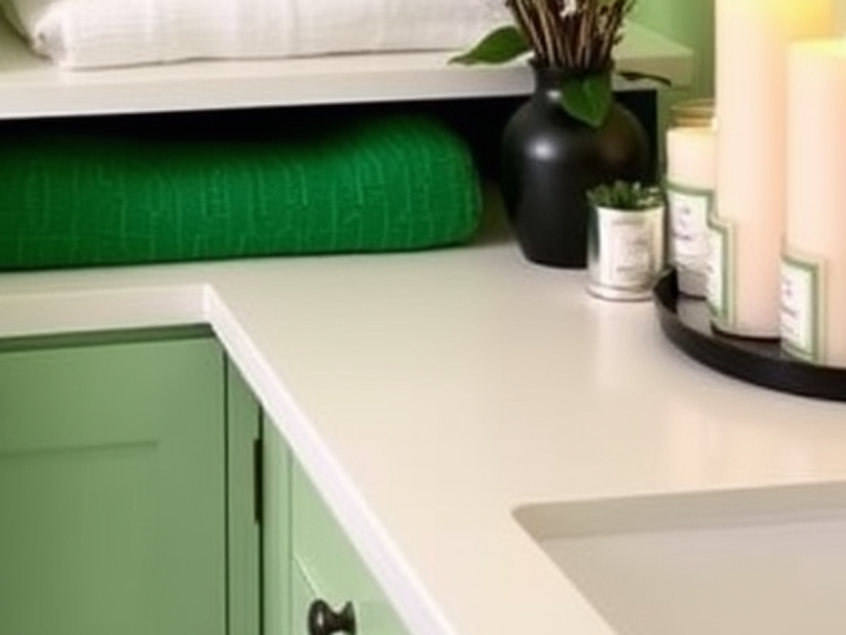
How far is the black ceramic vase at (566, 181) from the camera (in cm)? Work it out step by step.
Endpoints: (576, 77), (576, 270)
Physical size ≈ 17.9 cm
Size in pixels = 270 - 77 = 193 px
Focal length ≈ 2680 px
Distance = focal length × physical size / size in pixels = 2680 × 17.9 / 193 = 248.6 cm
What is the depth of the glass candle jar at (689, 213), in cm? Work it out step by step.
Endpoints: (690, 101), (690, 298)
Physical size ≈ 17.1 cm
Size in pixels = 298 - 101 = 197 px
Distance = focal length × physical size / size in pixels = 2680 × 17.1 / 197 = 232.6 cm
